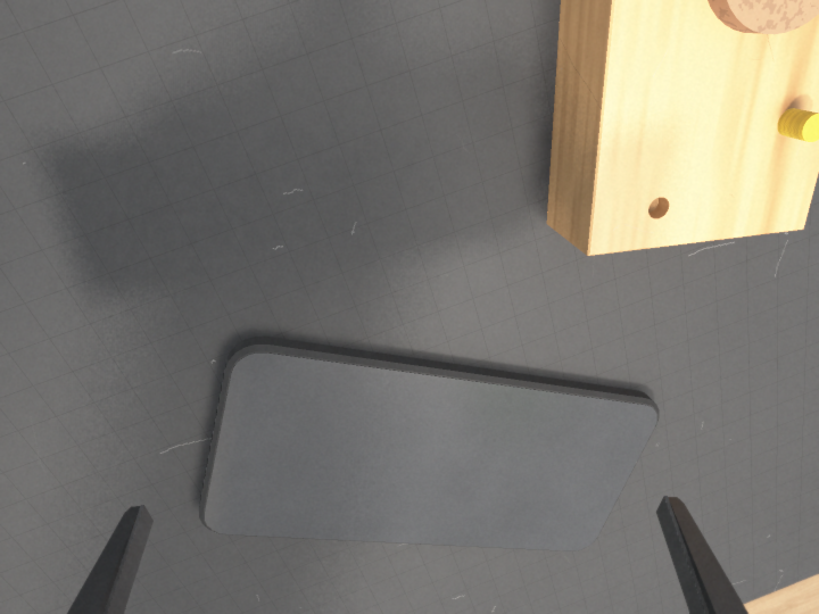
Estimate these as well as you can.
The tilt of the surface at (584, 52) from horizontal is 90 deg.
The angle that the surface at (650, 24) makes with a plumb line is 90 deg.
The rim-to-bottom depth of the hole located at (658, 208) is 5 mm.
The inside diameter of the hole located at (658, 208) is 6 mm.
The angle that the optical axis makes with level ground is 61 deg.
